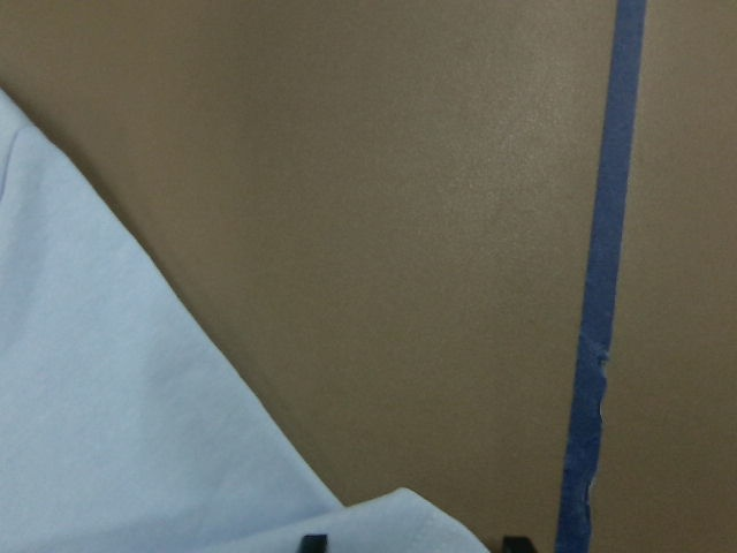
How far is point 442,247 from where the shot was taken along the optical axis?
0.582ft

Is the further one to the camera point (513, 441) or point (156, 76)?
point (156, 76)

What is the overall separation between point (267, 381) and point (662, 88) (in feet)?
0.552

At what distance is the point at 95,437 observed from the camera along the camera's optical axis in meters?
0.169

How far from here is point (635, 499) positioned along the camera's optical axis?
160mm

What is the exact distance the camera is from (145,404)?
0.171 meters

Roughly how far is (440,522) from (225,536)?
0.066 m

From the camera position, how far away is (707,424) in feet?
0.536

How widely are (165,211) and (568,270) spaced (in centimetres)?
13.7

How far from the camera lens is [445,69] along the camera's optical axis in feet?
0.622

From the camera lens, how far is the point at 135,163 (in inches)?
7.36

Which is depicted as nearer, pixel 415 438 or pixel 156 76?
pixel 415 438

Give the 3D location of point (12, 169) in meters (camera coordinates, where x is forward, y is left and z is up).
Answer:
(0.182, 0.123, 0.036)

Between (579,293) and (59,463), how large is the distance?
175 mm

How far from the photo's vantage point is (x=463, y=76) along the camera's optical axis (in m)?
0.189

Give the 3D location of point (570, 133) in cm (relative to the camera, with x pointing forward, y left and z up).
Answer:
(18.3, -6.9, 4.9)

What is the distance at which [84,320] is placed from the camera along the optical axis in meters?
0.177

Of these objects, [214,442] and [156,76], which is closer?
[214,442]

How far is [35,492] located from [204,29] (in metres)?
0.168

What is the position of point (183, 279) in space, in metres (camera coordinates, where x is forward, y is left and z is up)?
(0.179, 0.063, -0.002)

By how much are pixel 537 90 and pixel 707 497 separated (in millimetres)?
141
